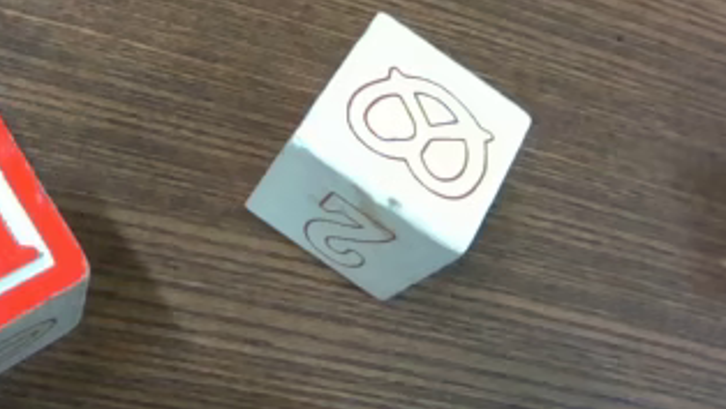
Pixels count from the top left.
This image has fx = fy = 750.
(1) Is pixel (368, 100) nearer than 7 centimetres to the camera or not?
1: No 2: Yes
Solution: 1
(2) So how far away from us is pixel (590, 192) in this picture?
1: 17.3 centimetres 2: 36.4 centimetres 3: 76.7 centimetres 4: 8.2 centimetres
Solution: 1
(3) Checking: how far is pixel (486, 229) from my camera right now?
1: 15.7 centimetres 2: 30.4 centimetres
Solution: 1
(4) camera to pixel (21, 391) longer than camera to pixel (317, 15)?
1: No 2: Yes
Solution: 1
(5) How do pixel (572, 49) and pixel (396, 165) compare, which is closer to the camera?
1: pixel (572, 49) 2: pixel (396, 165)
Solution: 2
